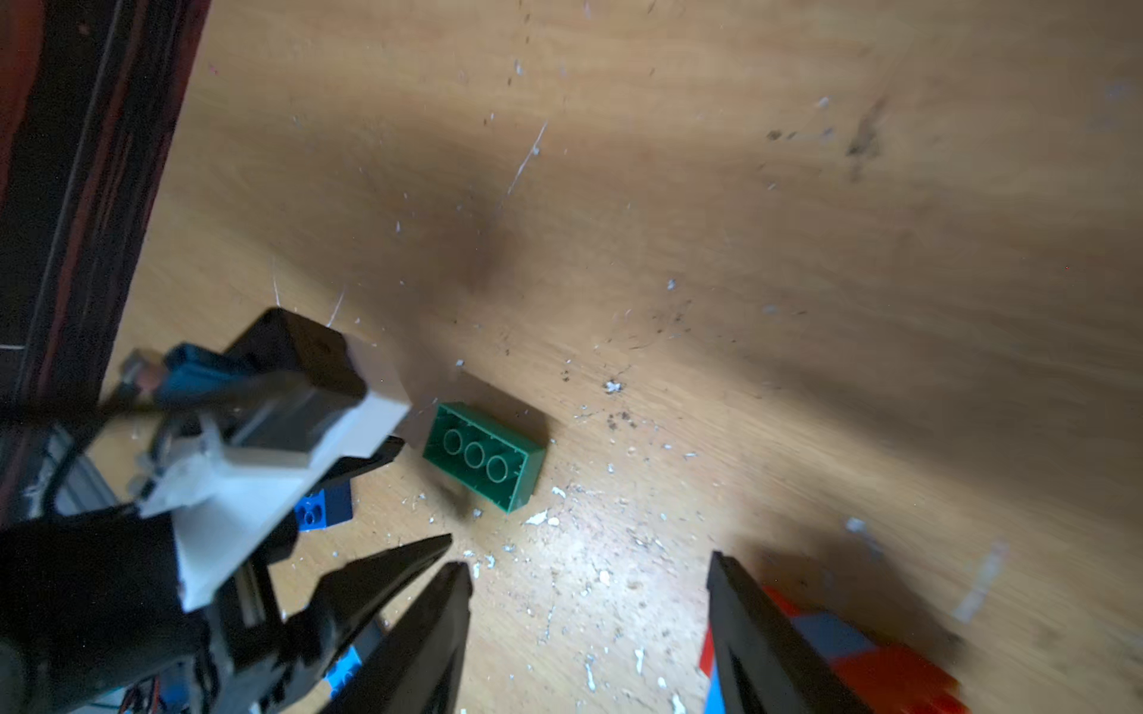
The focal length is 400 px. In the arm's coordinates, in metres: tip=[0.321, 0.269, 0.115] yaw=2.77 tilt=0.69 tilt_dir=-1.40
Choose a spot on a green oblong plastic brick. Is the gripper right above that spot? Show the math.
Green oblong plastic brick: pixel (509, 450)
Spot straight below the gripper: (666, 492)
Offset right in the image ≈ -0.084 m
Offset up in the image ≈ 0.014 m
Image right, in the arm's axes = (cos(yaw), sin(yaw)) = (cos(2.77), sin(2.77)) = (-0.932, 0.363)
Image up, in the arm's axes = (-sin(yaw), cos(yaw)) = (-0.363, -0.932)
Move = offset right * image right + offset up * image up = -0.084 * (-0.932, 0.363) + 0.014 * (-0.363, -0.932) = (0.073, -0.044) m
Target = tip + move = (0.321, 0.269) + (0.073, -0.044) = (0.394, 0.225) m
Length of the move = sqrt(0.073^2 + (-0.044)^2) = 0.085 m
Lined up (within 0.02 m)? 0.085 >= 0.02, so no
